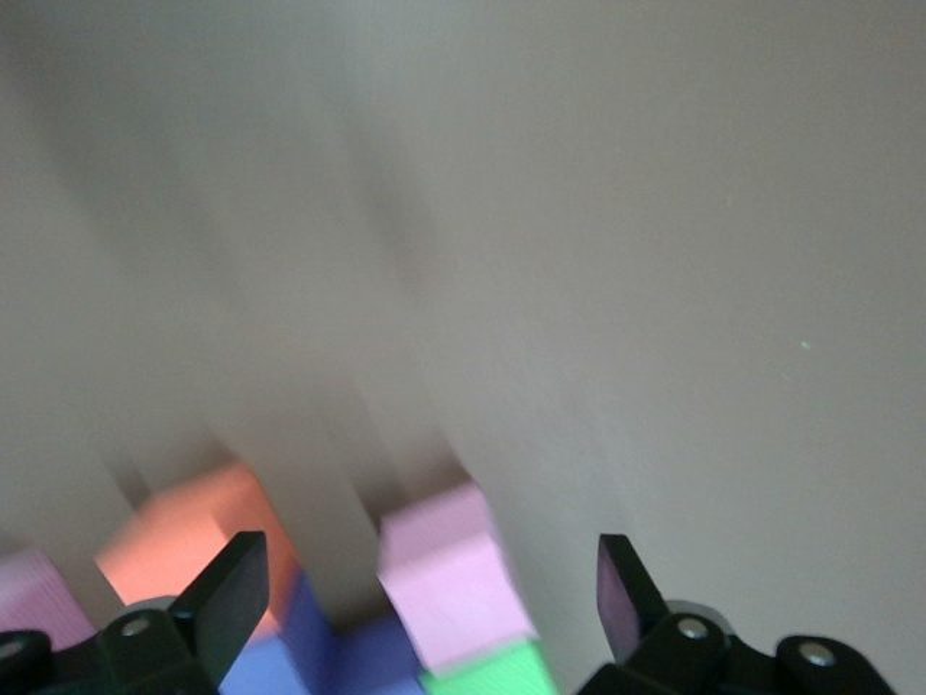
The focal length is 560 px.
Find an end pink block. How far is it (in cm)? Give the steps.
Position in the image: (444, 578)
Opposite edges: (419, 505), (477, 656)
Apparent size = sqrt((477 - 419)^2 + (656 - 505)^2) = 162 px
Actual size ≈ 8.6 cm
Depth = focal length * actual size / apparent size = 560 * 8.6 / 162 = 29.7 cm
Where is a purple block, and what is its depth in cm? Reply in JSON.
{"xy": [378, 662], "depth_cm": 31.6}
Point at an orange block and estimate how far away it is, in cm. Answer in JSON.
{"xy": [188, 521], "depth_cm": 28.3}
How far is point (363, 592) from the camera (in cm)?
34.3
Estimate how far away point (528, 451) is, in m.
0.333
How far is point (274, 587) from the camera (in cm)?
29.0
